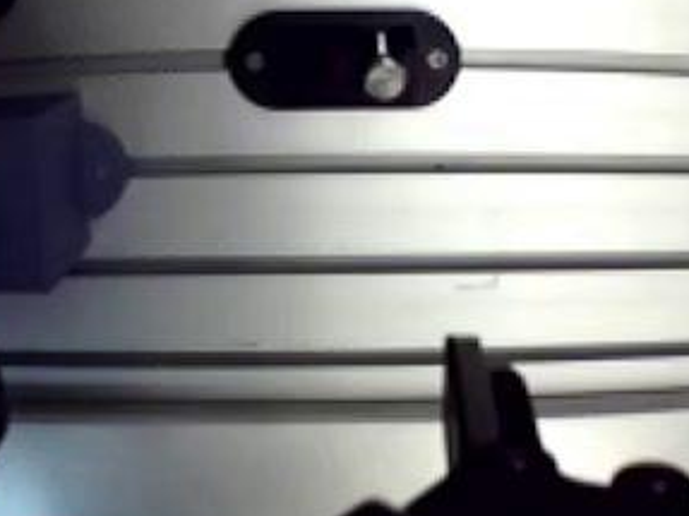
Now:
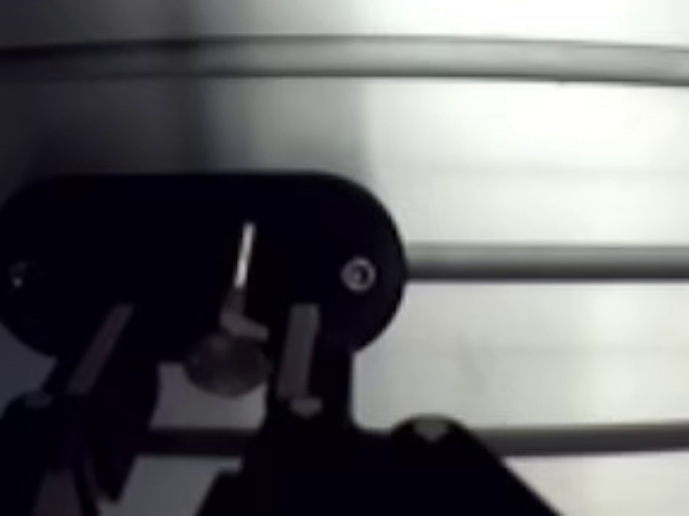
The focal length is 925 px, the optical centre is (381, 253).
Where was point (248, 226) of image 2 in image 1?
[380, 32]
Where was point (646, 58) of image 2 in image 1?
out of view
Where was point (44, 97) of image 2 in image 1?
out of view
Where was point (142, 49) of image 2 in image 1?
out of view
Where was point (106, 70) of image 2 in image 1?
out of view
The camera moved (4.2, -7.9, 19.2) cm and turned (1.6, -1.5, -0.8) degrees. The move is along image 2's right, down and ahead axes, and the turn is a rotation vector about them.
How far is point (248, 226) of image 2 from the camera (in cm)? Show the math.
Match in image 1: (380, 32)
Lens distortion: small
With the camera's turn undone = (380, 32) rotated by (-1.6, 1.5, 0.8) degrees = (407, 59)
Parallax in y = 59 − 226 = -167 px
Pixels from centre = 59 − 253 = -194 px
Depth = (focal length × move down − pixels from centre × move ahead) / parallax = (925 × (-7.9) − (-194) × 19.2) / (-167) = (-7307.5 − (-3724.8)) / (-167) = -3582.7 / (-167) = 21.5 cm
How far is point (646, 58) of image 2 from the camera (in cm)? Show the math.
Match in image 1: out of view, so can't triangulate
Depth by eye ≈ 21.7 cm
